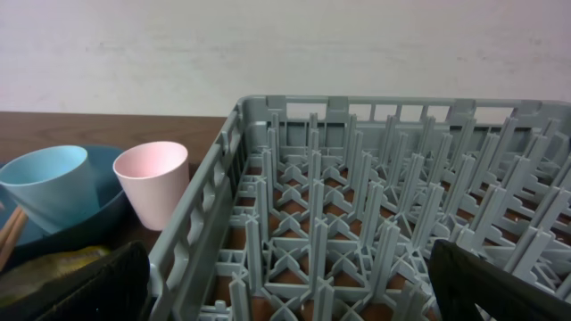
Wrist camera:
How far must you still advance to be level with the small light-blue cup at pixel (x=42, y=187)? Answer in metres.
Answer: 0.159 metres
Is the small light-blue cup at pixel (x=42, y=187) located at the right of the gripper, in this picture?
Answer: No
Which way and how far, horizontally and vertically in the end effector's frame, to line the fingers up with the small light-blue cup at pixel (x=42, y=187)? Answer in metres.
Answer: 0.225 metres left, then 0.064 metres down
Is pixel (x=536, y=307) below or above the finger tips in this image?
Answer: Below
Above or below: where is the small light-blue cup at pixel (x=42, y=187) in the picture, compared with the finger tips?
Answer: Above
